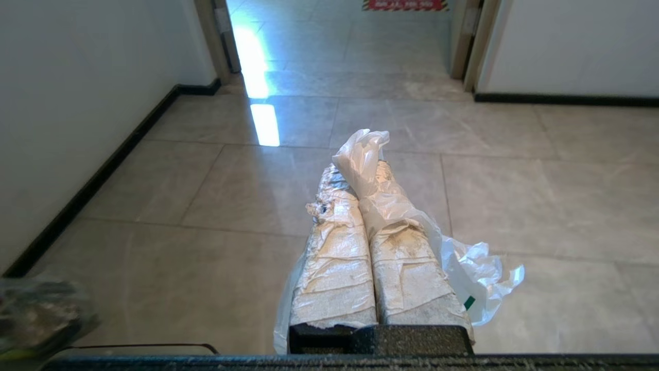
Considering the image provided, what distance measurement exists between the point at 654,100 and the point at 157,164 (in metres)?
2.060

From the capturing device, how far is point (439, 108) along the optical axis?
1443mm

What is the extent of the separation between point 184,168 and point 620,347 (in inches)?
54.60

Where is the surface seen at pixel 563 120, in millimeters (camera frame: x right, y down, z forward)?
(960, -277, 1337)

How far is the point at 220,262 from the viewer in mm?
958

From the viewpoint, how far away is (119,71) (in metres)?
1.272

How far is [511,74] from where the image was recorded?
1380mm

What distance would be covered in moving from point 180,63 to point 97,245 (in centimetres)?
93.2

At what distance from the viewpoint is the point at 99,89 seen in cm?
118.2

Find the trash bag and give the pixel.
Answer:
(383, 203)

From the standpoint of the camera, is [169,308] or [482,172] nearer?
[169,308]

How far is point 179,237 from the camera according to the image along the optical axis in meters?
1.027

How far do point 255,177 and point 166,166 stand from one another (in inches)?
14.34

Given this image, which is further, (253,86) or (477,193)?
(253,86)

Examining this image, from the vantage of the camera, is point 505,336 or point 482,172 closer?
point 505,336

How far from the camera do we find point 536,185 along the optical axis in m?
1.094

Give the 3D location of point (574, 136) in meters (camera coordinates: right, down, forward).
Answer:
(0.947, -0.198, 1.260)

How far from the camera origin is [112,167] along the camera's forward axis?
1.262m
